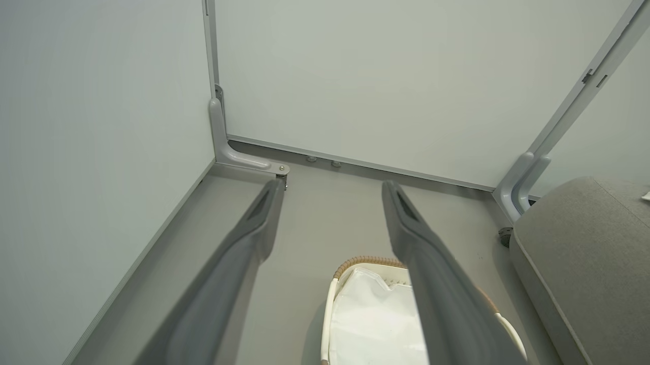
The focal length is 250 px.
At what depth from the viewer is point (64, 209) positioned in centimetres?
27.9

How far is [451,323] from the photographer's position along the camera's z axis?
5.5 cm

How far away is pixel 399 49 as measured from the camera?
24.35 inches

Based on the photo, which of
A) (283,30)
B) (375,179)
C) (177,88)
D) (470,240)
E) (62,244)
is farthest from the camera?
(375,179)

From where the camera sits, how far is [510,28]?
1.874 feet

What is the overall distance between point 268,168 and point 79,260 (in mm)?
461

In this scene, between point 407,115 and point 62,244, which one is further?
point 407,115

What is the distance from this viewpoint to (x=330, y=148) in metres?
0.806

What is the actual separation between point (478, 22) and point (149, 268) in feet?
3.037

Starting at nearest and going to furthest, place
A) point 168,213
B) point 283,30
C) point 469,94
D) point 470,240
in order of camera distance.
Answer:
point 168,213
point 283,30
point 469,94
point 470,240

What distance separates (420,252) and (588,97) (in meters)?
0.945

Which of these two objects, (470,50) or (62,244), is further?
(470,50)

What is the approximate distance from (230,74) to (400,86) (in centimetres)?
46.7

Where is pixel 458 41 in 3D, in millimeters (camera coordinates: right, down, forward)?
(324, -327, 597)

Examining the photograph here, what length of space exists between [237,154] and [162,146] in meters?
0.257

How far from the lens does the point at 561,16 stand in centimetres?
54.6

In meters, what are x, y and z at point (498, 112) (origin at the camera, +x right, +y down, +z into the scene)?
(0.494, -0.176, 0.697)

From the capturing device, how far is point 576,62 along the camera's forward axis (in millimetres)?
602

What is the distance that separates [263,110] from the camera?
29.19 inches

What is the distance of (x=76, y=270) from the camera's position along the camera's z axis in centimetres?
31.1

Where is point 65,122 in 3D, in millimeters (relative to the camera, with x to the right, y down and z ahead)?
(-290, -57, 261)

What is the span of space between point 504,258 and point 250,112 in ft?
2.852
